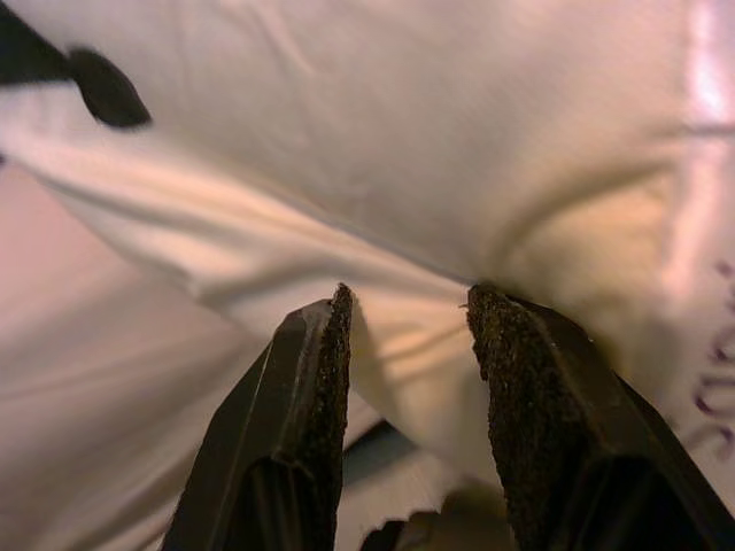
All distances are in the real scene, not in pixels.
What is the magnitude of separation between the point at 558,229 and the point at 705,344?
29mm

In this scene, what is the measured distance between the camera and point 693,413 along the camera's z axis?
0.080 meters

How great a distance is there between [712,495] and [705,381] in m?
0.025

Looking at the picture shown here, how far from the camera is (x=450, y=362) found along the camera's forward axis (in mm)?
116

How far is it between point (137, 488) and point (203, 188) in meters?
0.176

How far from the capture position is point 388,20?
0.228 feet

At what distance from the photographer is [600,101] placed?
2.54 inches

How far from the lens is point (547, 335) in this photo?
0.074 metres

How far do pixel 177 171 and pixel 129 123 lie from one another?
0.71 inches

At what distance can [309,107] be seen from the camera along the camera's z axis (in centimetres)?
8.6

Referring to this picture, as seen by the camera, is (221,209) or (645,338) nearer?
(645,338)

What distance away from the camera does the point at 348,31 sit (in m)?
0.074

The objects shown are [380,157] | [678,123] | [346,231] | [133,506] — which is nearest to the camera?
[678,123]

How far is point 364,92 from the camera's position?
0.078m

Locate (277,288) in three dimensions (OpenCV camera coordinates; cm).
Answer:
(-2.4, 0.4, 12.1)

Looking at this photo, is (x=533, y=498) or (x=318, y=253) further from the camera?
(x=318, y=253)

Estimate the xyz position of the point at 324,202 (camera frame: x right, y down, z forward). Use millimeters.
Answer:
(-10, -16, 105)

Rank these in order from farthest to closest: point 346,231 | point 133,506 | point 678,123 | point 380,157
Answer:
1. point 133,506
2. point 346,231
3. point 380,157
4. point 678,123

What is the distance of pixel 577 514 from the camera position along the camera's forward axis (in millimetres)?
64

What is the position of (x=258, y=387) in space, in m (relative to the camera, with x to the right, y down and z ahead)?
(-0.017, 0.018, 0.071)

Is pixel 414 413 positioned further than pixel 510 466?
Yes

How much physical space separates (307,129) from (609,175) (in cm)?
5.4

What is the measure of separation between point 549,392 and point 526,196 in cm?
3.1
